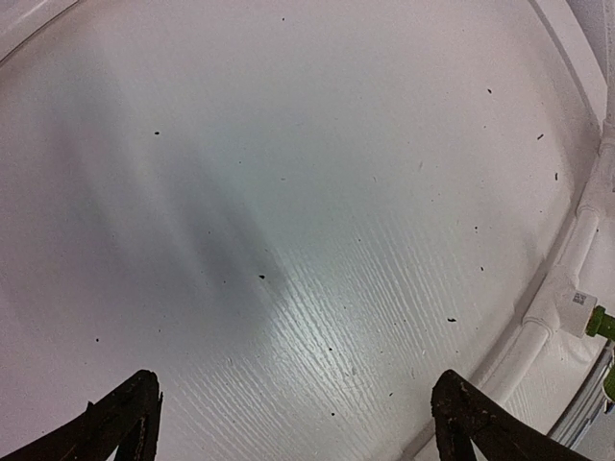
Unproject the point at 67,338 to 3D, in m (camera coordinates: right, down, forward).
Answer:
(-0.129, 0.063, 0.143)

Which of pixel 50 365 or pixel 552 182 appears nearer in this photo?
pixel 50 365

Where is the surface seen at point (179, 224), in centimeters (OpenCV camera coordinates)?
(-6.3, 0.0, 16.4)

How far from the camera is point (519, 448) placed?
48 millimetres

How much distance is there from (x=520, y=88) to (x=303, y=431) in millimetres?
345

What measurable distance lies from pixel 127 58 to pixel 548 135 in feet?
1.212

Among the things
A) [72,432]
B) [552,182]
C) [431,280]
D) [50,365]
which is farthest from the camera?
[552,182]

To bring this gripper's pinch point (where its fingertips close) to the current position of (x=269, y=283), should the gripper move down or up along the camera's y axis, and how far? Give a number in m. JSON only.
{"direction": "up", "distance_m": 0.019}

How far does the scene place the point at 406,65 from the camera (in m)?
0.208

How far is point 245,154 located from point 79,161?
94mm

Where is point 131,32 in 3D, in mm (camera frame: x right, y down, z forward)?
(-101, -116, 156)

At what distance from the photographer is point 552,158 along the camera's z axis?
259 mm

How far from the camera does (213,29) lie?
17.0cm

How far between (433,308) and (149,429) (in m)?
0.188

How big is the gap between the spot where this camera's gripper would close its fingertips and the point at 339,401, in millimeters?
114

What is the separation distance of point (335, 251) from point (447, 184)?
0.318 ft

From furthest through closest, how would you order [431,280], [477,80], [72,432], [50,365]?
[477,80] > [431,280] > [50,365] > [72,432]

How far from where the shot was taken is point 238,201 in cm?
17.3

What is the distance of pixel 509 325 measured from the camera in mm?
233

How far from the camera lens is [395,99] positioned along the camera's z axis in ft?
0.668

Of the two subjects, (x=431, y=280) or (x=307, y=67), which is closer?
(x=307, y=67)

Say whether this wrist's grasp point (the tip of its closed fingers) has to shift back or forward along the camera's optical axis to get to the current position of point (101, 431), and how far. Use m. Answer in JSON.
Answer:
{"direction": "back", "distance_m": 0.036}

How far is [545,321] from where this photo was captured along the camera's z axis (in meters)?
0.224

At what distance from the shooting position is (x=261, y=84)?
178 mm

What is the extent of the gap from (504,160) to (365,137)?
0.135 metres

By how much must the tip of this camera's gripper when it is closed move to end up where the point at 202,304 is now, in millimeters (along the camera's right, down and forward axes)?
(-52, -9, 72)

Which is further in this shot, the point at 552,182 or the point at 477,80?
the point at 552,182
